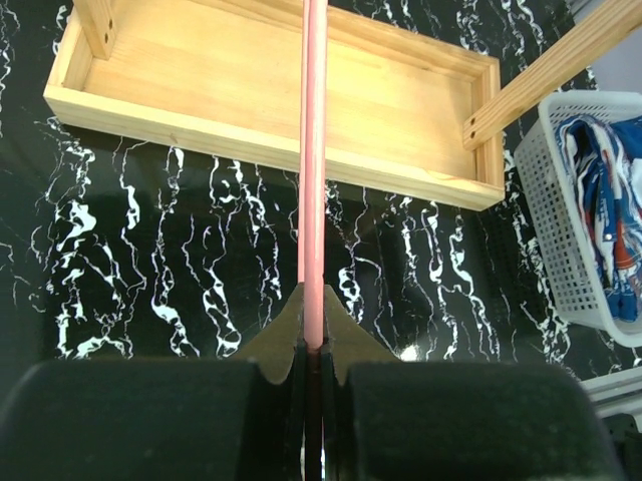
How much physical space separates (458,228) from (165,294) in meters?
0.402

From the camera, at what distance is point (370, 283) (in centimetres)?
50.5

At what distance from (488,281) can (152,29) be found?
1.862 ft

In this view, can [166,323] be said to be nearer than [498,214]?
Yes

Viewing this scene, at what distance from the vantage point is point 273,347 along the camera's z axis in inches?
3.40

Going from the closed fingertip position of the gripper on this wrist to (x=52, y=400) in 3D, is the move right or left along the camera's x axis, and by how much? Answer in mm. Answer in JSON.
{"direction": "left", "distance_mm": 20}

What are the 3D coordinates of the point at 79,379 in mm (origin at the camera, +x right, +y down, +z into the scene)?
(-21, 12, 33)

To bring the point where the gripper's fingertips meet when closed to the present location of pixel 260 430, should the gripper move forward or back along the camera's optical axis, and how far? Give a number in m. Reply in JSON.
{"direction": "back", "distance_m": 0.108}

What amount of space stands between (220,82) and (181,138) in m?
0.107

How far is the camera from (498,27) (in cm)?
69.8

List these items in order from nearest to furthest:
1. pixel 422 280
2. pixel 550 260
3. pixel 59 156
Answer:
pixel 59 156
pixel 422 280
pixel 550 260

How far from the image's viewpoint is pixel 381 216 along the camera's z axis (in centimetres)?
53.4

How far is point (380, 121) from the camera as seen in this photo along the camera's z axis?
0.567 m

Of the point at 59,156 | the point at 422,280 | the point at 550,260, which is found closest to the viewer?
the point at 59,156

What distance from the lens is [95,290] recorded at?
41.7 cm

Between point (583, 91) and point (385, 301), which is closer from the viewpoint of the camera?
point (385, 301)

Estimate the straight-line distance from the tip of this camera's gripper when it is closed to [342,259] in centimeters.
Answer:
35.5

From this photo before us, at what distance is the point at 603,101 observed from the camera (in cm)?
56.3

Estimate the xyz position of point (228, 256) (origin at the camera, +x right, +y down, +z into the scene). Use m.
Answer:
(-0.112, 0.014, 0.464)

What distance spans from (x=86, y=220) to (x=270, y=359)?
43.7 cm

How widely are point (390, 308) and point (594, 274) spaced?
25.1cm

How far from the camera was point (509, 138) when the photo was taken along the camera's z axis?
636 mm

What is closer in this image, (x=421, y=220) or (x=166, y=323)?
(x=166, y=323)

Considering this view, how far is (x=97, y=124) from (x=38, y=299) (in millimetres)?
203

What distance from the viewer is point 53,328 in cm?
39.7

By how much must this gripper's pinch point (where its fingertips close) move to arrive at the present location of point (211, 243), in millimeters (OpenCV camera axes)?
(-130, -21, 314)

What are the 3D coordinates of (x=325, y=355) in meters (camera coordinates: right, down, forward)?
(0.001, 0.024, 0.083)
